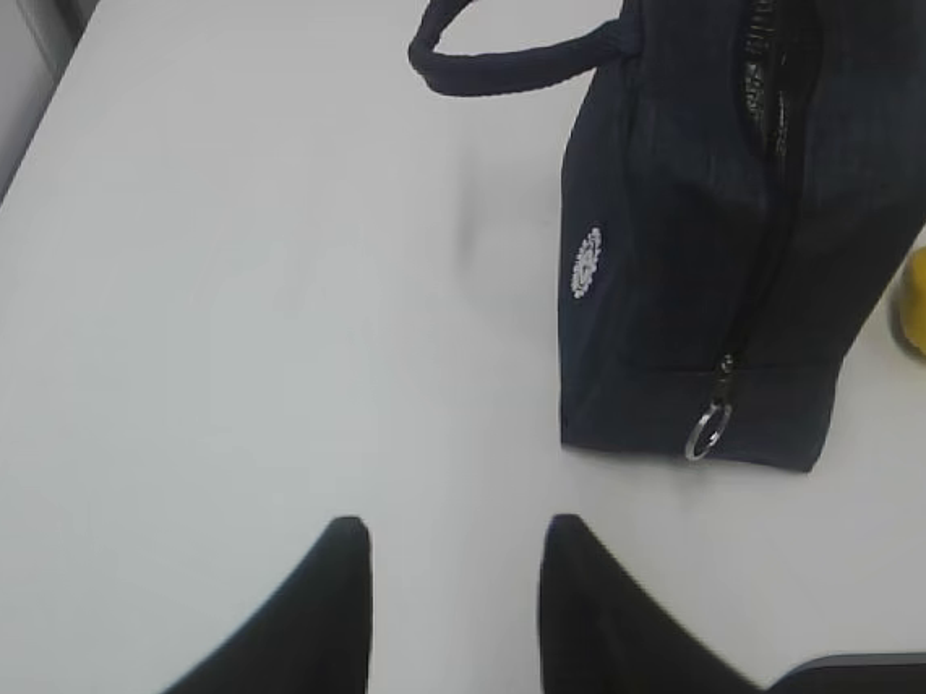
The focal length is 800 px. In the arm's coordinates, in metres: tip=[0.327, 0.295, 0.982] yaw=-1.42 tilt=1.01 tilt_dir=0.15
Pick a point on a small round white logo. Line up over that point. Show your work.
Small round white logo: at (586, 265)
Where the gripper would land: below the image
Offset right in the image ≈ 0.069 m
Offset up in the image ≈ 0.235 m
Image right, in the arm's axes = (cos(yaw), sin(yaw)) = (cos(-1.42), sin(-1.42)) = (0.150, -0.989)
Image up, in the arm's axes = (-sin(yaw), cos(yaw)) = (0.989, 0.150)
Move = offset right × image right + offset up × image up = 0.069 × (0.150, -0.989) + 0.235 × (0.989, 0.150) = (0.243, -0.033) m
Target = tip + move = (0.327, 0.295) + (0.243, -0.033) = (0.570, 0.262) m
Length of the move = √(0.243² + (-0.033)²) = 0.245 m
Lined up to begin with (within 0.02 m)? 0.245 ≥ 0.02, so no
